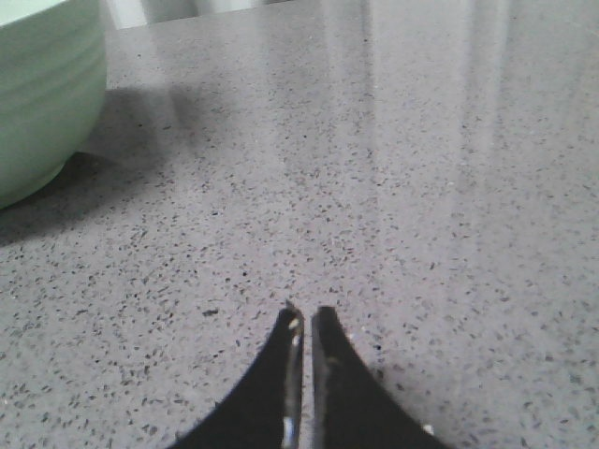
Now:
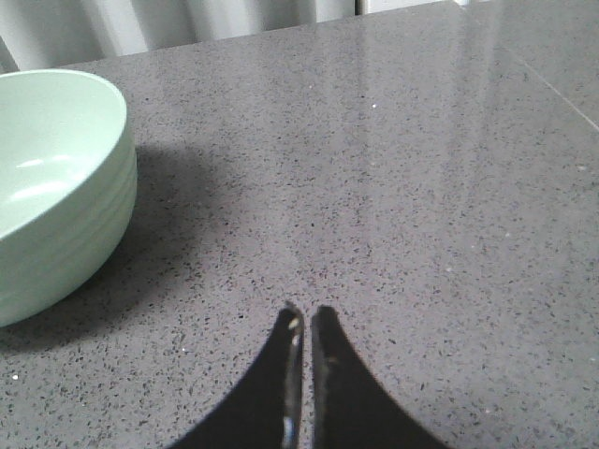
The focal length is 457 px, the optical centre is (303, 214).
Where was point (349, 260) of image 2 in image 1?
[346, 162]
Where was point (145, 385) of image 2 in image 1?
[91, 277]
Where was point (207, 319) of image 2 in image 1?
[175, 217]
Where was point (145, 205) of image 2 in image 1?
[122, 130]
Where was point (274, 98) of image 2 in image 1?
[272, 47]
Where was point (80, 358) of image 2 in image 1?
[21, 256]
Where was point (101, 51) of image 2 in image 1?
[100, 27]
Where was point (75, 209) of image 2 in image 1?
[15, 48]
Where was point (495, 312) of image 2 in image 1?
[523, 197]
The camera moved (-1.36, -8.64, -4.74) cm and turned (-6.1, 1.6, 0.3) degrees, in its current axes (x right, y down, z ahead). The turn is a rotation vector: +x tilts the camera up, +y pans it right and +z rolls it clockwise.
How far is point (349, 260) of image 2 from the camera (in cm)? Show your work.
In image 1: (346, 162)
Lens distortion: small
Corrected for the turn = (346, 162) rotated by (6.1, -1.6, -0.3) degrees = (333, 112)
Disparity in y = 112 - 260 = -148 px
Pixels from centre = 112 - 214 = -102 px
Depth = (focal length * move down - pixels from centre * move ahead) / disparity = (457 * (-8.64) - (-102) * (-4.74)) / (-148) = (-3948.48 - 483.48) / (-148) = -4431.96 / (-148) = 29.9 cm
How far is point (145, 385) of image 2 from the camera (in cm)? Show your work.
In image 1: (91, 277)
Lens distortion: small
Corrected for the turn = (91, 277) rotated by (6.1, -1.6, -0.3) degrees = (78, 230)
Disparity in y = 230 - 385 = -155 px
Pixels from centre = 230 - 214 = 16 px
Depth = (focal length * move down - pixels from centre * move ahead) / disparity = (457 * (-8.64) - 16 * (-4.74)) / (-155) = (-3948.48 - (-75.84)) / (-155) = -3872.64 / (-155) = 25.0 cm
